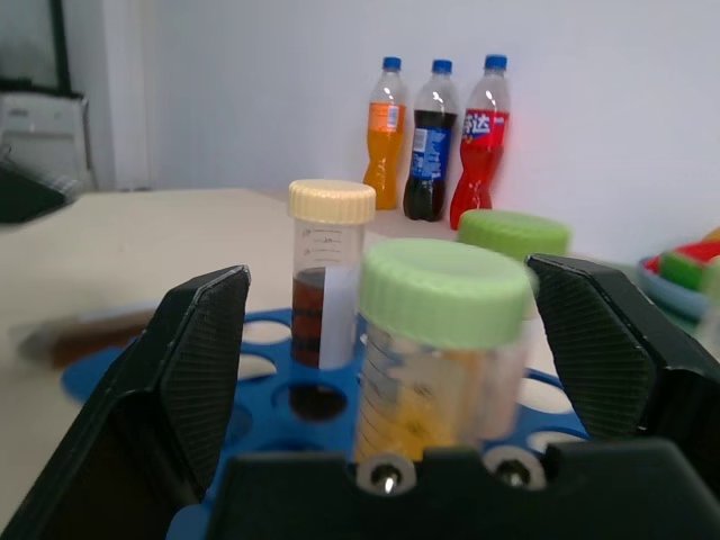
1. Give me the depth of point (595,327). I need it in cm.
7.4 cm
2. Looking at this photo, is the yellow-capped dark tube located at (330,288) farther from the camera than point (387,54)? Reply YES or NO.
NO
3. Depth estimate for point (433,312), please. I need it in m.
0.079 m
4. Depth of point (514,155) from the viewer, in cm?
63.0 cm
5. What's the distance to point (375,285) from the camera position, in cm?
8.7 cm
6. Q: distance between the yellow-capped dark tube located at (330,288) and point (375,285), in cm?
8.9 cm
